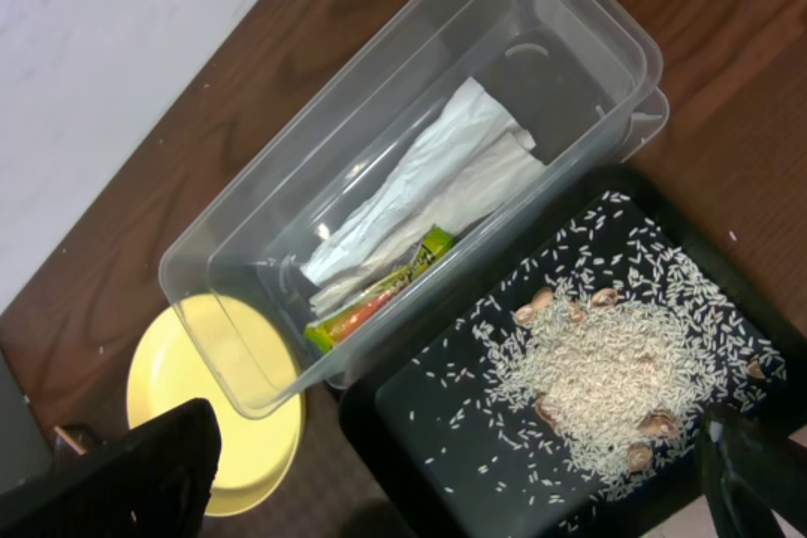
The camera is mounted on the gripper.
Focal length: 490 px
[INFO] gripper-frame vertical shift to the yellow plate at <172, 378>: Down 20.8 cm.
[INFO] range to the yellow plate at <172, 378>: 44.6 cm.
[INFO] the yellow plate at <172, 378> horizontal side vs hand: Left.
